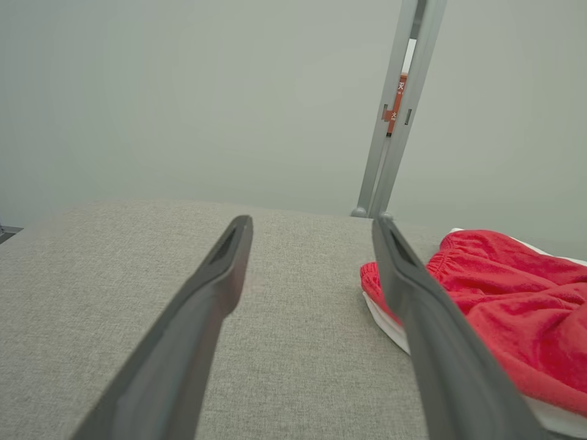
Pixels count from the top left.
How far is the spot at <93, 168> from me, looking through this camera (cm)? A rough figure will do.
74 cm.
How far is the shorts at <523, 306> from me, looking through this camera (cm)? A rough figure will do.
26 cm.
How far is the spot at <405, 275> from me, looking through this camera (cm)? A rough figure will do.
8 cm.
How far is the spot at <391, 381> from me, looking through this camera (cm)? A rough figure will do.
22 cm.
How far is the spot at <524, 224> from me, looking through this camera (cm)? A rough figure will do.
78 cm.
